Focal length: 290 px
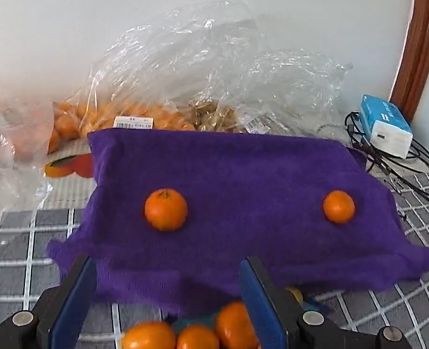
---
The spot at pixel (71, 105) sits 381 mm from the camera.
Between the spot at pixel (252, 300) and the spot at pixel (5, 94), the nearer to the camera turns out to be the spot at pixel (252, 300).
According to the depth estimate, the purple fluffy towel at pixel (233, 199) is 332 mm from the camera.
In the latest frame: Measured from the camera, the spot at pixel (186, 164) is 363 mm away.
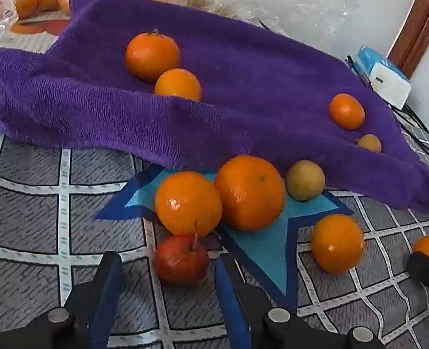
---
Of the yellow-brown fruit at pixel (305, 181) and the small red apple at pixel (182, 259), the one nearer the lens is the small red apple.
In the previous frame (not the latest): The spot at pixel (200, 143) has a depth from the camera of 370 mm.
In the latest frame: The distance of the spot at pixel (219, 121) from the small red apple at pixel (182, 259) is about 79 mm.
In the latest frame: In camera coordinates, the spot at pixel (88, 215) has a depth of 129 mm.
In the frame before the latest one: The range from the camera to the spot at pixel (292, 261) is 275 mm.
